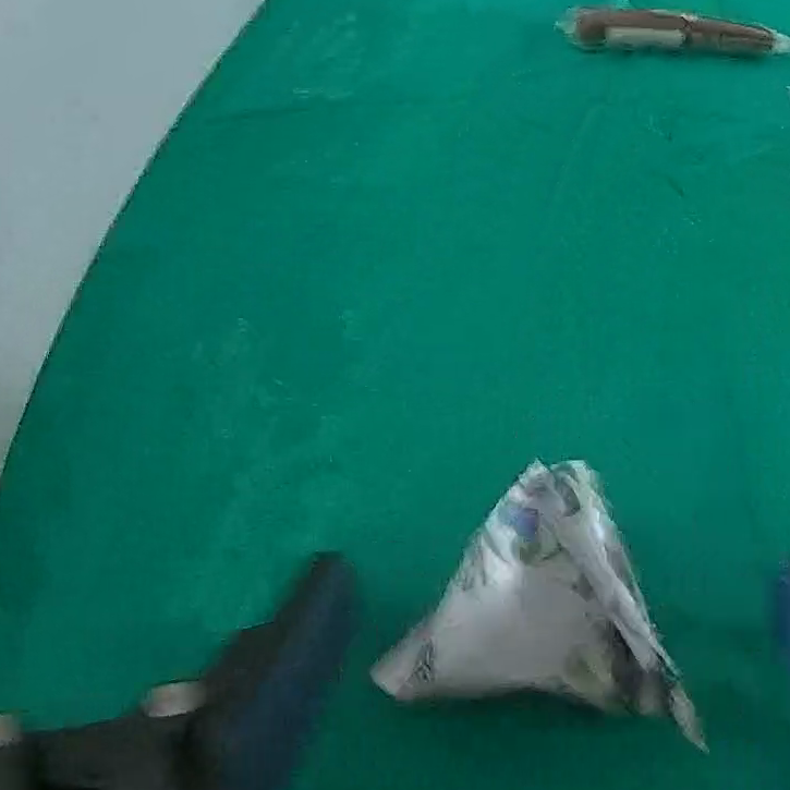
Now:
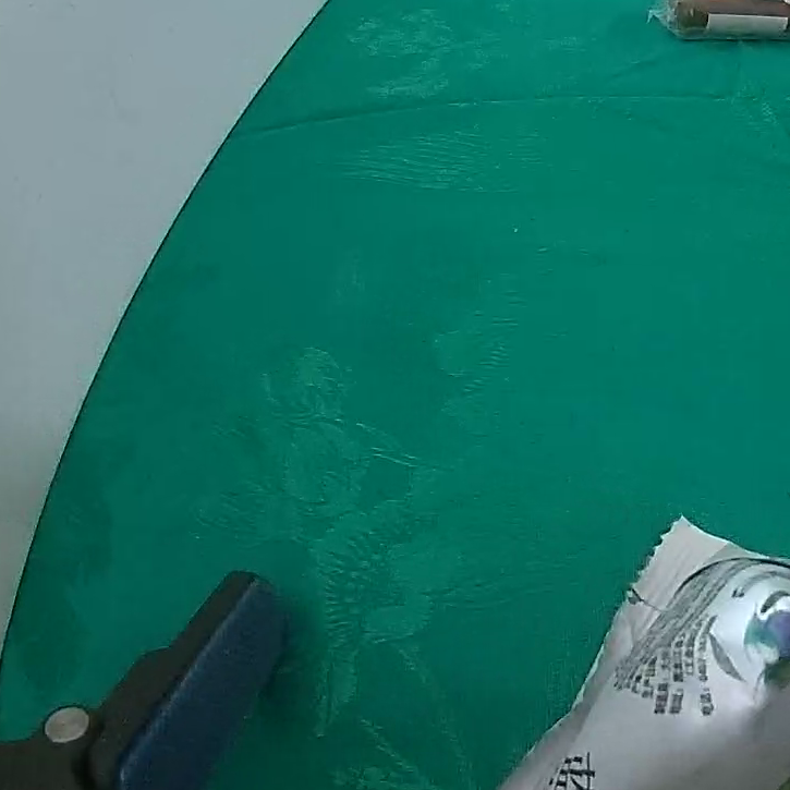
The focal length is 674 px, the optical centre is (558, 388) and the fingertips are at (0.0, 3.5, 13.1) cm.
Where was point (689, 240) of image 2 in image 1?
[561, 233]
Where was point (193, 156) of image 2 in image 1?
[140, 147]
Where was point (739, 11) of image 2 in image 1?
[638, 25]
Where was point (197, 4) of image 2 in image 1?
[148, 11]
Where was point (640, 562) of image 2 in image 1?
[499, 496]
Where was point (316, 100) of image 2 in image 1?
[249, 98]
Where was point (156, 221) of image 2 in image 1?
[108, 205]
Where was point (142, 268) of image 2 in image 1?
[94, 247]
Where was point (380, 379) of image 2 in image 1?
[294, 346]
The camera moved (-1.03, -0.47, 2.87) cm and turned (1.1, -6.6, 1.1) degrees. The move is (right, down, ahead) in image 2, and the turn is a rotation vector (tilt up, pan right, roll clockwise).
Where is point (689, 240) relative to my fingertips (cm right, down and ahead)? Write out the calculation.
Match in image 1: (561, 233)
Lens distortion: small
Corrected for the turn = (561, 233) rotated by (-1.1, 6.6, -1.1) degrees = (636, 245)
Parallax in x = 636 - 689 = -53 px
Pixels from centre = 636 - 558 = 78 px
Depth = (focal length · move right - pixels from centre · move ahead) / parallax = (674 · (-1.03) - 78 · 2.87) / (-53) = (-694.22 - 223.86) / (-53) = -918.08 / (-53) = 17.3 cm
Right of the camera ≈ 3.5 cm
Down from the camera ≈ -3.9 cm
From the fingertips = (right, down, depth) - fingertips = (3.5, -3.9, 17.3) - (0.0, 3.5, 13.1) = (3.5, -7.4, 4.2) cm
Between the fingers? no
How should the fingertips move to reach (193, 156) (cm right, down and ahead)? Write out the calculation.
Match in image 1: (140, 147)
Lens distortion: too large to triangulate
Depth by eye ≈ 18.2 cm
Right of the camera ≈ -11.6 cm
Down from the camera ≈ -7.4 cm
From the fingertips = (right, down, depth) - fingertips = (-11.6, -7.4, 18.2) - (0.0, 3.5, 13.1) = (-11.6, -10.9, 5.1) cm
Between the fingers? no
